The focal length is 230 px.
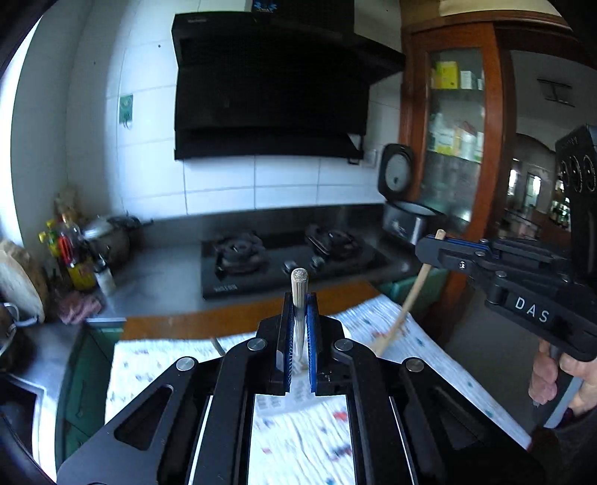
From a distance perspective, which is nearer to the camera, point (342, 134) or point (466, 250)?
point (466, 250)

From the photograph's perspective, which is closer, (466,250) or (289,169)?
(466,250)

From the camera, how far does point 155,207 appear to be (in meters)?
0.898

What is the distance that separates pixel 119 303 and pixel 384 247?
110.9 centimetres

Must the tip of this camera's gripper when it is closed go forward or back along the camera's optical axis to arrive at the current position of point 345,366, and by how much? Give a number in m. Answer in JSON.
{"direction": "back", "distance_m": 0.060}

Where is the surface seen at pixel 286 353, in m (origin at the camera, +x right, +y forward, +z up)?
(-0.005, 0.079, -0.042)

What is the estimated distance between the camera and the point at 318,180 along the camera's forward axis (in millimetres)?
1152

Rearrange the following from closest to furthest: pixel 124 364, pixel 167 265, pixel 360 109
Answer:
pixel 124 364 < pixel 167 265 < pixel 360 109

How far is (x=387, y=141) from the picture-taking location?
120.2 cm

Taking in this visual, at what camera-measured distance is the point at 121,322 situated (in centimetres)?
49.3

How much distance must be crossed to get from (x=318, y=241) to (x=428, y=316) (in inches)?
31.95

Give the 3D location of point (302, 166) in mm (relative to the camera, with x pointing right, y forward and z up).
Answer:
(5, 1090, 368)

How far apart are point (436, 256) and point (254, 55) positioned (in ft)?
3.207

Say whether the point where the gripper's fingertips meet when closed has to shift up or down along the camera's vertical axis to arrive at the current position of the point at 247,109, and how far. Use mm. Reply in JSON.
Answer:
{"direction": "up", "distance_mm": 566}

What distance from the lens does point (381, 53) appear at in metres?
0.641

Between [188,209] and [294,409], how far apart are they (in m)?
0.928

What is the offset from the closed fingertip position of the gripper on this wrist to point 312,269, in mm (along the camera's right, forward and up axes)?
(41, 716, -71)

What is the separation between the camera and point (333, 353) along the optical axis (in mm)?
76

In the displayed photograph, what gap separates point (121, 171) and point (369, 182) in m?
1.309

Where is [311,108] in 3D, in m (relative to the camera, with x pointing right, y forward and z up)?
(0.044, 0.892, 0.585)

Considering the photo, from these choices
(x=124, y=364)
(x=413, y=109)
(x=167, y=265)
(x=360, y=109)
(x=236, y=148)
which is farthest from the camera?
(x=413, y=109)

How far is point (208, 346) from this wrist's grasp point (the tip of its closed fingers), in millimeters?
454

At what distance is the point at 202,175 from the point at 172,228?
0.922 feet

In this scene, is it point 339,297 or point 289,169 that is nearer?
point 339,297

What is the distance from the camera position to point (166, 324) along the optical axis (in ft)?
1.683

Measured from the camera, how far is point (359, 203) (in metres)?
1.301

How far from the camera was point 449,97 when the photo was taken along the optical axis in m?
0.869
